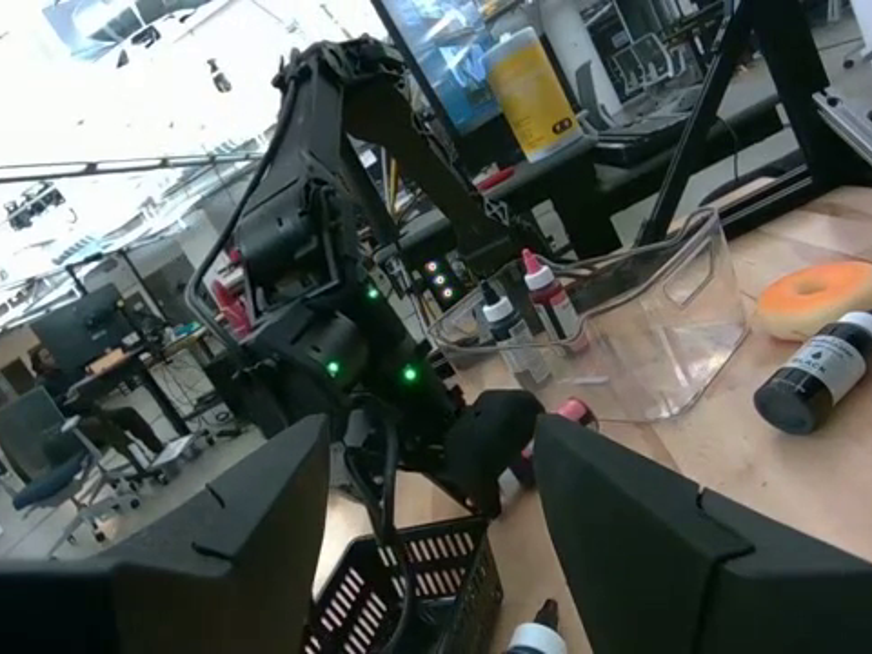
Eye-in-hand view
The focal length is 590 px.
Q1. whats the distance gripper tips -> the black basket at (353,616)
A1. About 32.0 cm straight-line.

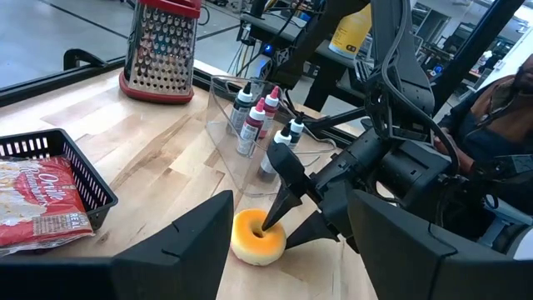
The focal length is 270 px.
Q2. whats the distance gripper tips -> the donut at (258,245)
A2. About 26.2 cm straight-line.

